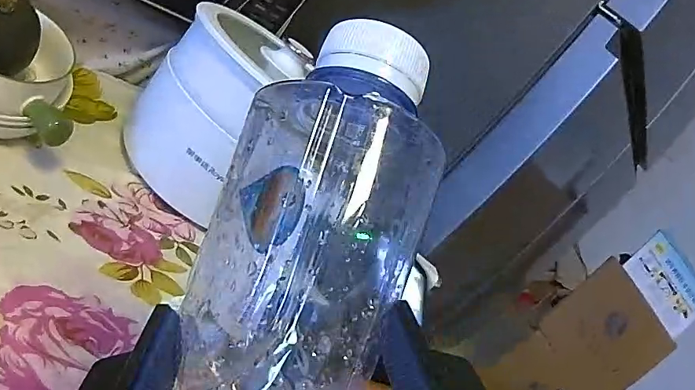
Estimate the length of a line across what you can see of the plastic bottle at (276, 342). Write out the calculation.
Actual size ≈ 5.2 cm
Edge pixels: (182, 306), (366, 377)
Size in the image = √((366 - 182)² + (377 - 306)²) = 197 px
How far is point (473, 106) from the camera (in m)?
0.623
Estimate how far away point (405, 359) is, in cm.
10.3
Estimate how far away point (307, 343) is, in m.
0.113
